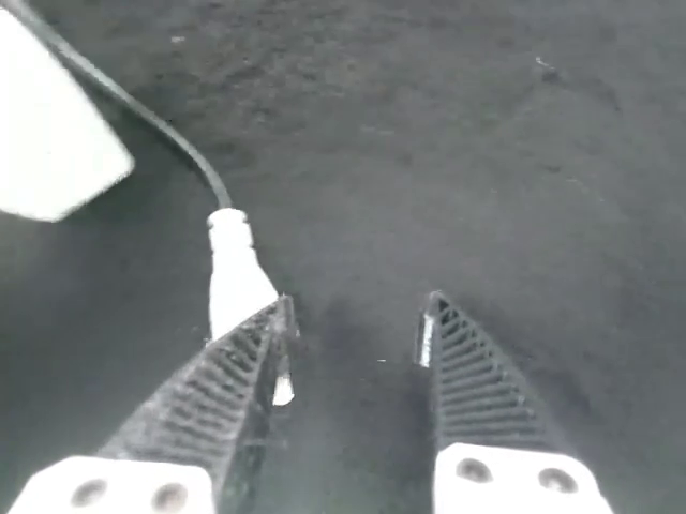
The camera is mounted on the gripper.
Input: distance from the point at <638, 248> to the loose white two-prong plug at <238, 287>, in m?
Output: ~0.12 m.
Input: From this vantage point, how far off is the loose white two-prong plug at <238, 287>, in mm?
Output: ~135 mm.
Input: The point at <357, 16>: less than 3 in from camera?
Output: Nope.
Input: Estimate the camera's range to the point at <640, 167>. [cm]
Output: ~15 cm.
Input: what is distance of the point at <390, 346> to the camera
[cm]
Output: ~14 cm.
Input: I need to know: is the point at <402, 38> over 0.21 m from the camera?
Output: Nope.
